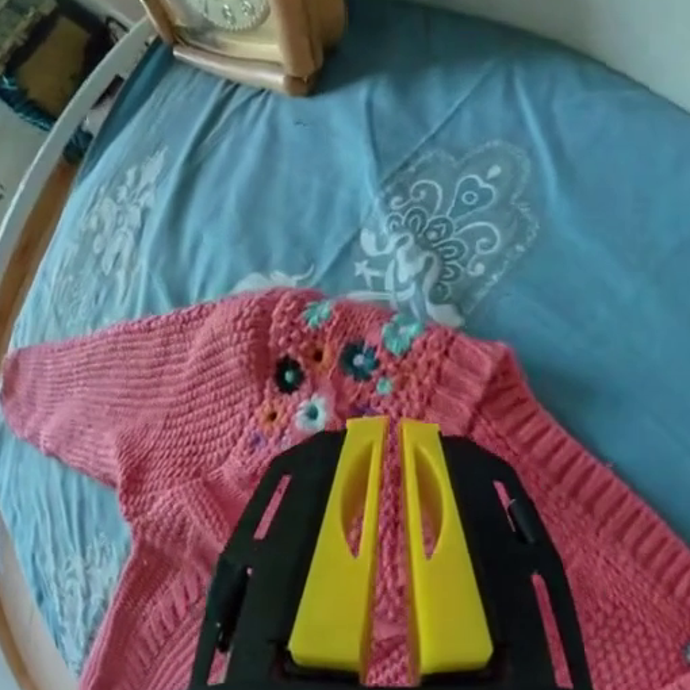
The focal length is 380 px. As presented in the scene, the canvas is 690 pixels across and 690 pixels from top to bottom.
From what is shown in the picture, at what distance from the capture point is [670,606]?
11.1cm

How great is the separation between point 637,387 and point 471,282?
10.7 cm

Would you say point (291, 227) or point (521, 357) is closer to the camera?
point (521, 357)

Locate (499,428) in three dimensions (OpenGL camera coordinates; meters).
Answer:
(0.076, -0.039, -0.171)

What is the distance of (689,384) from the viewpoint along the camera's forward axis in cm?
14.0

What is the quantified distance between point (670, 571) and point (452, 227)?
0.226 metres

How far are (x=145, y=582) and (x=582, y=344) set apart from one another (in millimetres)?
386

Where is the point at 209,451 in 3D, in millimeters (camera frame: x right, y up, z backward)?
(-101, -73, -260)

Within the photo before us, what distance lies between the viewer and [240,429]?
9.67 inches

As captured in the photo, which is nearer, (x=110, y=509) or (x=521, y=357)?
(x=521, y=357)

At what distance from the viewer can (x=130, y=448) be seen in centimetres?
29.2

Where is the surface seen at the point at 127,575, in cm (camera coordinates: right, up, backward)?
(-21.3, -19.9, -27.9)

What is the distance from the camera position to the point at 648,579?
0.121m

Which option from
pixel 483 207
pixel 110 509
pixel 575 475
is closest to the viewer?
pixel 575 475

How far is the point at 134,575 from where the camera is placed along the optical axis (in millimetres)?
275

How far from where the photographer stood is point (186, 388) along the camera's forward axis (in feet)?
0.923

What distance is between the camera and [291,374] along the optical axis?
0.738 ft

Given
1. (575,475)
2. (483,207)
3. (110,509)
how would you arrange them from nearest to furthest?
(575,475), (483,207), (110,509)

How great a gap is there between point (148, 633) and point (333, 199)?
41.2 cm

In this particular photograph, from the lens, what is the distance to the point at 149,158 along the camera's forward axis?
42.1cm

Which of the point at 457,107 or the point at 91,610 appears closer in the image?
the point at 457,107

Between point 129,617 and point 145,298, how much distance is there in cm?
31.3

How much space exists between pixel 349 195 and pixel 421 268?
84 millimetres
